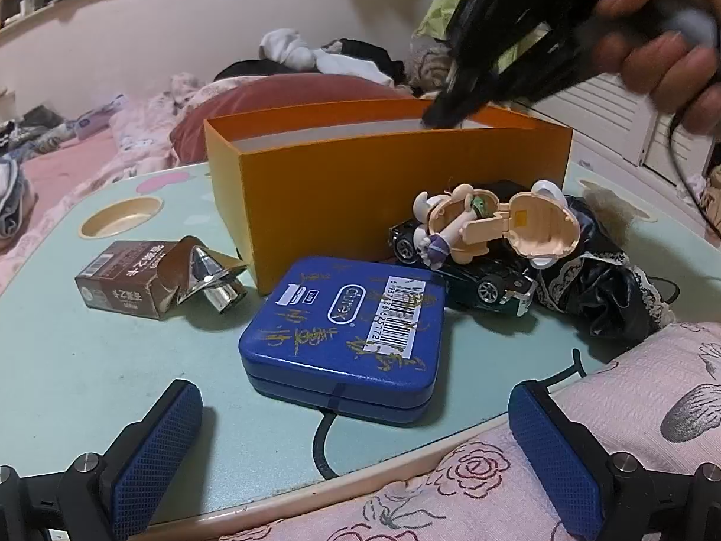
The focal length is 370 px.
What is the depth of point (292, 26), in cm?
111.7
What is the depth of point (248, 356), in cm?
11.2
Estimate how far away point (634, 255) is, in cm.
20.8
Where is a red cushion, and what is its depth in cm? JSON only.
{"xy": [308, 87], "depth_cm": 40.5}
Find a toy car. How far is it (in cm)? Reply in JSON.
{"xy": [491, 281], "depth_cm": 13.9}
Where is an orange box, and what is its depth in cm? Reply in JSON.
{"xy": [304, 180], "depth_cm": 14.5}
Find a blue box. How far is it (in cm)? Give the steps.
Pixel: (347, 337)
Endpoints: (248, 324), (439, 350)
Apparent size = √((439 - 248)² + (350 - 324)²) = 193 px
Actual size ≈ 6.4 cm
Distance from the camera = focal length × actual size / apparent size = 370 × 6.4 / 193 = 12.3 cm
